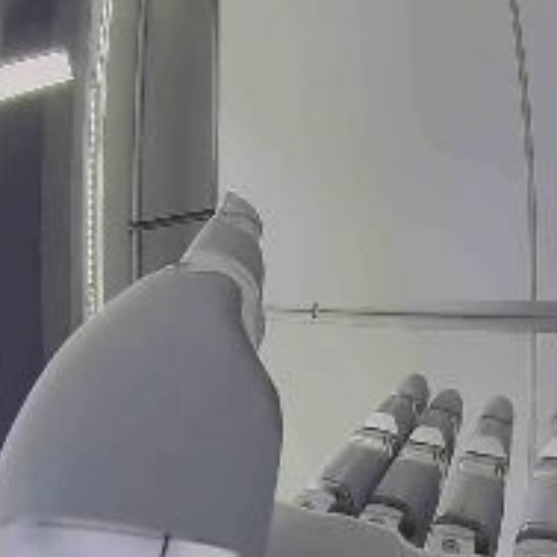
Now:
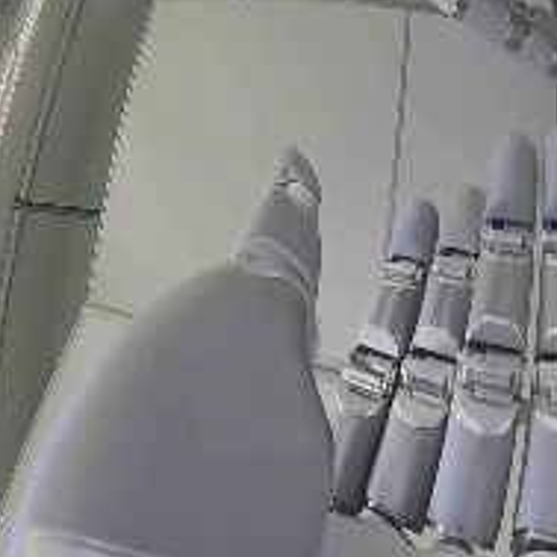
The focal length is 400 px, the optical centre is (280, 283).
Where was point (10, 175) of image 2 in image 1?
[119, 203]
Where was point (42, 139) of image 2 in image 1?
[143, 158]
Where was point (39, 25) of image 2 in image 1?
[111, 52]
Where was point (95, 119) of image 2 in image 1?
[190, 120]
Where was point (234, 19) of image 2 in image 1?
out of view
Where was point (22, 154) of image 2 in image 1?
[126, 179]
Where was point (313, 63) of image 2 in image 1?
out of view
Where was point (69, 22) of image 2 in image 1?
[140, 37]
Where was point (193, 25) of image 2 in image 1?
out of view
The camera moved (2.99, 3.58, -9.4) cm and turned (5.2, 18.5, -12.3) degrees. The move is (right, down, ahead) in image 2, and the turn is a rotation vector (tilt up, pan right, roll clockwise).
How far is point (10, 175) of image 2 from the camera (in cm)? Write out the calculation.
Same point in image 1: (119, 203)
Lens distortion: too large to triangulate
Estimated depth ≈ 164.1 cm
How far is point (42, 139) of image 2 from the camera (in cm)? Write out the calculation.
Same point in image 1: (143, 158)
Lens distortion: too large to triangulate
Estimated depth ≈ 171.8 cm
